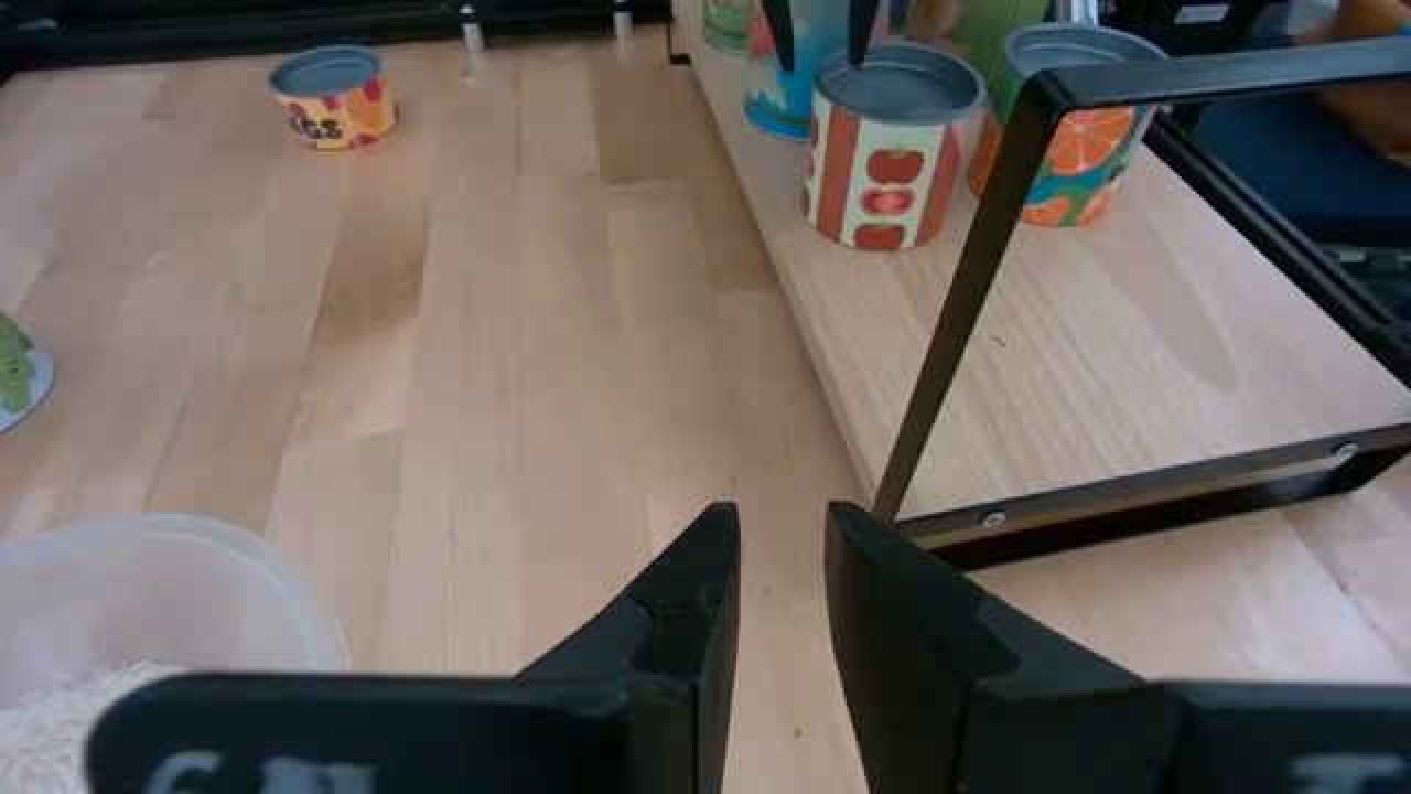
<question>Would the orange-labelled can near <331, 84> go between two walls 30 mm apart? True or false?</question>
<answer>false</answer>
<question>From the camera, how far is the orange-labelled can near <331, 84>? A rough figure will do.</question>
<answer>roughly 41 cm</answer>
